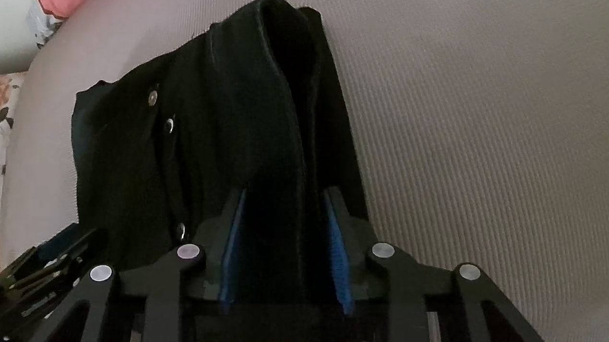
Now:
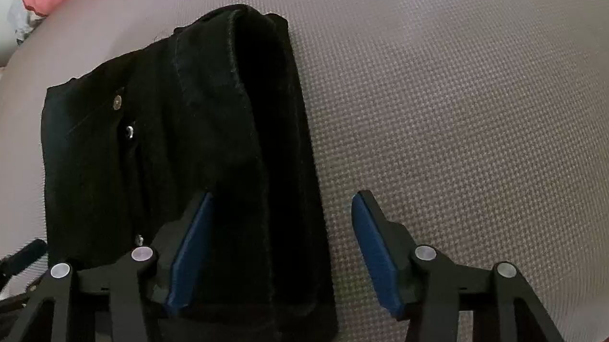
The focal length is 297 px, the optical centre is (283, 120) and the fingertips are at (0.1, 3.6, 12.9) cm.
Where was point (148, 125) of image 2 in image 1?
[186, 121]
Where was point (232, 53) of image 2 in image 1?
[267, 46]
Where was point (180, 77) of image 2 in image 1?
[218, 71]
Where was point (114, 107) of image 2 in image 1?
[150, 102]
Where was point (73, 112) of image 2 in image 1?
[102, 114]
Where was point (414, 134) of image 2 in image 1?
[455, 127]
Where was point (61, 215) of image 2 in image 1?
[94, 215]
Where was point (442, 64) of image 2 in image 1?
[477, 56]
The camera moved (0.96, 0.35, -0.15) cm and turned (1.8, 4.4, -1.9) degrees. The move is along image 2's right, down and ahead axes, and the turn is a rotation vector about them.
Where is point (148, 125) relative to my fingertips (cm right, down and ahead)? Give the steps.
Same point in image 1: (186, 121)
Lens distortion: too large to triangulate
Depth by eye ≈ 15.4 cm
Right of the camera ≈ -7.6 cm
Down from the camera ≈ 0.3 cm
From the fingertips = (right, down, depth) − fingertips = (-7.6, 0.3, 15.4) − (0.1, 3.6, 12.9) = (-7.7, -3.3, 2.5) cm
Is that point where the fingertips would close? no
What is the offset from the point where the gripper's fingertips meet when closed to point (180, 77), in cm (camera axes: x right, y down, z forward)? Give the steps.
Same point in image 1: (218, 71)
Lens distortion: too large to triangulate
Depth by eye ≈ 14.3 cm
Right of the camera ≈ -5.2 cm
Down from the camera ≈ -2.2 cm
From the fingertips = (right, down, depth) − fingertips = (-5.2, -2.2, 14.3) − (0.1, 3.6, 12.9) = (-5.3, -5.8, 1.4) cm
Is that point where the fingertips would close? no
